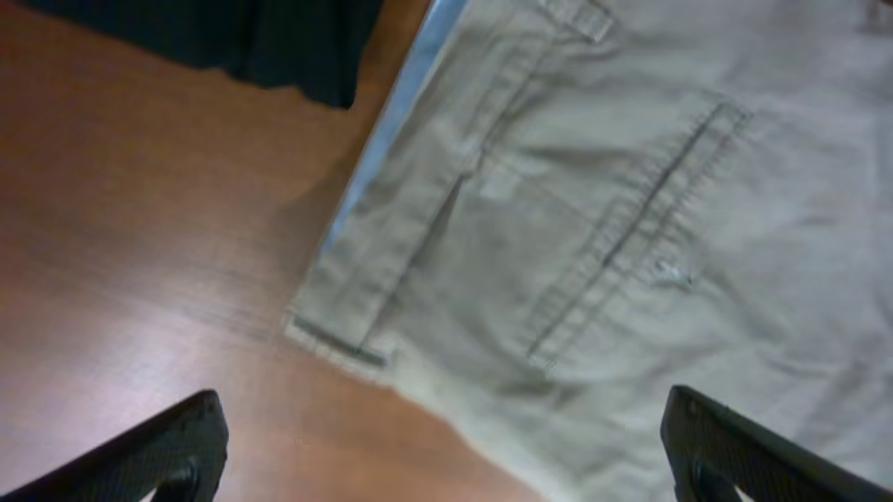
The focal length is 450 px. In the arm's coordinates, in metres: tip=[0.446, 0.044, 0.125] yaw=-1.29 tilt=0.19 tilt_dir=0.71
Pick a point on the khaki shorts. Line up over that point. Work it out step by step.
Khaki shorts: pixel (616, 239)
Going straight down, the gripper lands at: (468, 245)
Error right in the picture ≈ 0.070 m
Error up in the picture ≈ 0.005 m
Picture right, in the arm's axes = (cos(yaw), sin(yaw)) = (cos(-1.29), sin(-1.29)) = (0.277, -0.961)
Picture up, in the arm's axes = (-sin(yaw), cos(yaw)) = (0.961, 0.277)
Move = error right × picture right + error up × picture up = 0.070 × (0.277, -0.961) + 0.005 × (0.961, 0.277) = (0.024, -0.066) m
Target = tip + move = (0.446, 0.044) + (0.024, -0.066) = (0.470, -0.022) m
Distance to move = √(0.024² + (-0.066)²) = 0.070 m
Already lined up (within 0.02 m)? 0.070 ≥ 0.02, so no
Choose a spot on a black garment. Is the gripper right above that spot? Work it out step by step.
Black garment: pixel (283, 42)
Going straight down, the gripper lands at: (468, 245)
Error right in the picture ≈ -0.082 m
Error up in the picture ≈ 0.091 m
Picture right, in the arm's axes = (cos(yaw), sin(yaw)) = (cos(-1.29), sin(-1.29)) = (0.277, -0.961)
Picture up, in the arm's axes = (-sin(yaw), cos(yaw)) = (0.961, 0.277)
Move = error right × picture right + error up × picture up = -0.082 × (0.277, -0.961) + 0.091 × (0.961, 0.277) = (0.065, 0.104) m
Target = tip + move = (0.446, 0.044) + (0.065, 0.104) = (0.511, 0.148) m
Distance to move = √(0.065² + 0.104²) = 0.123 m
Lined up (within 0.02 m)? 0.123 ≥ 0.02, so no
